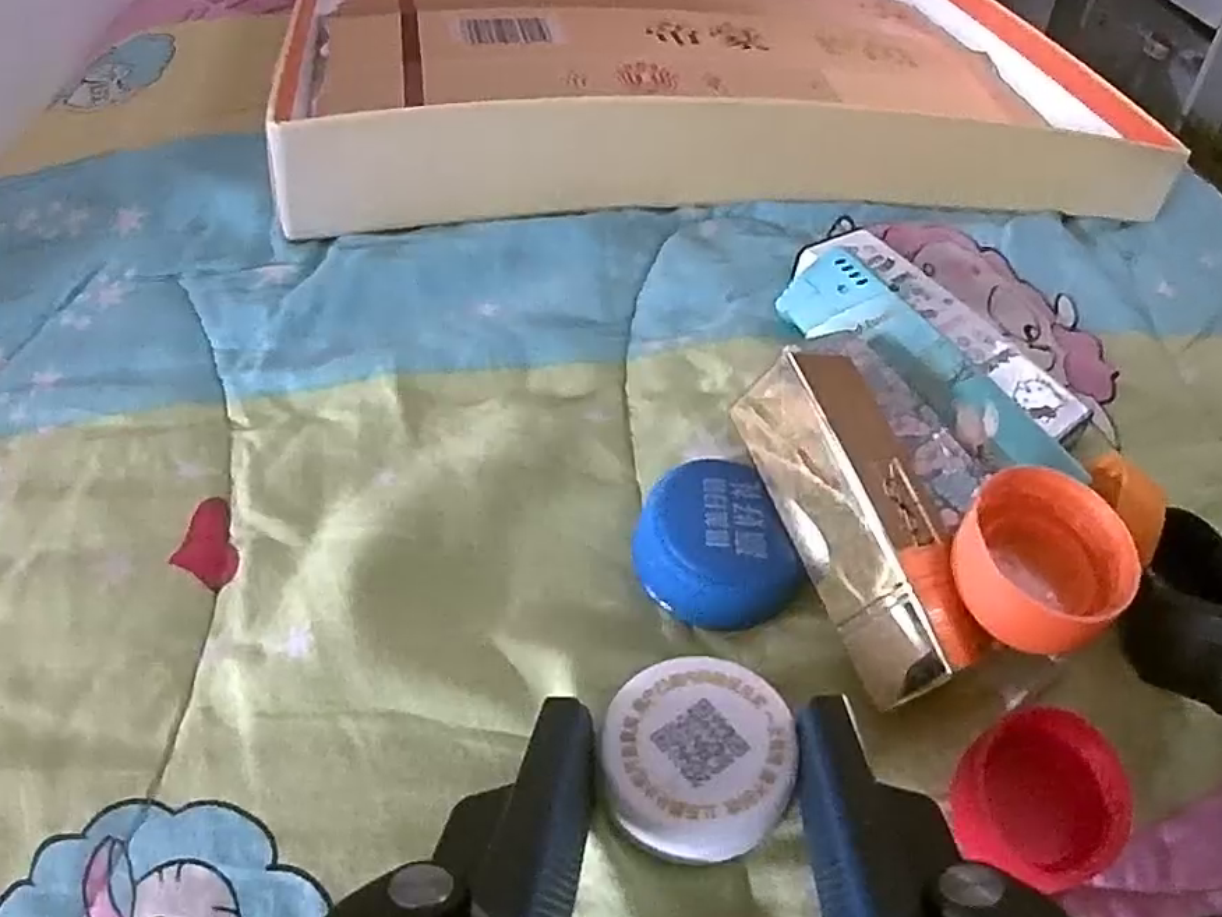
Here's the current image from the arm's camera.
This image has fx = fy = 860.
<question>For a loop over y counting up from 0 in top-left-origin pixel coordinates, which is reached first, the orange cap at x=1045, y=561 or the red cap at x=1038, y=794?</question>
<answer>the orange cap</answer>
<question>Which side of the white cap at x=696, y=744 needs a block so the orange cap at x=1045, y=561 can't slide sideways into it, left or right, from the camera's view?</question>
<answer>right</answer>
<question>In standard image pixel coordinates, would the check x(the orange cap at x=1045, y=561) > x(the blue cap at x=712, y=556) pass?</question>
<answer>yes</answer>
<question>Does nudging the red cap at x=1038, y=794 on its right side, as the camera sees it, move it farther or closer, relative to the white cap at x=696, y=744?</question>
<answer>closer</answer>
